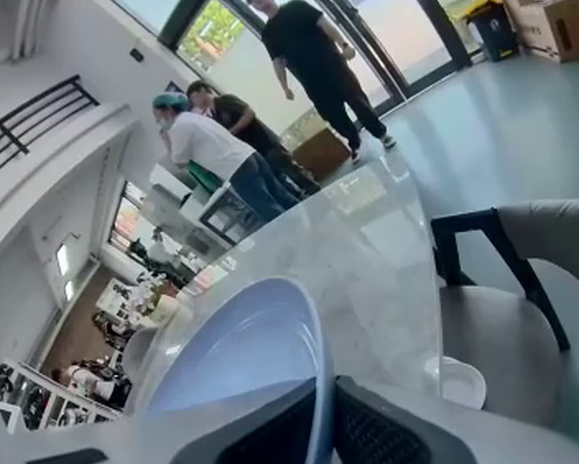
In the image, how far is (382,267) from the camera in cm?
26.9

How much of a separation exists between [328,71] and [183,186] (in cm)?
260.6

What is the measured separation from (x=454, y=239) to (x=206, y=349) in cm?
41.3

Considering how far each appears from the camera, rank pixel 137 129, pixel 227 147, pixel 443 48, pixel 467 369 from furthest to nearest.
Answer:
pixel 137 129, pixel 443 48, pixel 227 147, pixel 467 369

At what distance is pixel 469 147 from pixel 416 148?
48.6 cm

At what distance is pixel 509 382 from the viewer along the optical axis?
10.09 inches

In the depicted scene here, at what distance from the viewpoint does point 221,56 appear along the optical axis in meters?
2.839

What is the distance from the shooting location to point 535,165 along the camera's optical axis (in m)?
0.872

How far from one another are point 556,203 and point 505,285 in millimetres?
713

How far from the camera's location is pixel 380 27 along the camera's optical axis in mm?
2172

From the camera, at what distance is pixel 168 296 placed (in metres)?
0.983

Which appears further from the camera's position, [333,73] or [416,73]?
[416,73]

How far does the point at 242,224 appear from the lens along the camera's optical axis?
3.367 meters

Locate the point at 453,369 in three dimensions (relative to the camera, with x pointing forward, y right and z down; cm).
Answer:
(33.0, 27.7, 23.7)

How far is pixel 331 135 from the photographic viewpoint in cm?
257.0

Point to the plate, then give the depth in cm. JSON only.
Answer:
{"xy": [227, 343], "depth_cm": 18.4}

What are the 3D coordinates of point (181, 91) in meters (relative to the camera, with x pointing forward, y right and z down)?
(2.910, -1.384, -1.762)
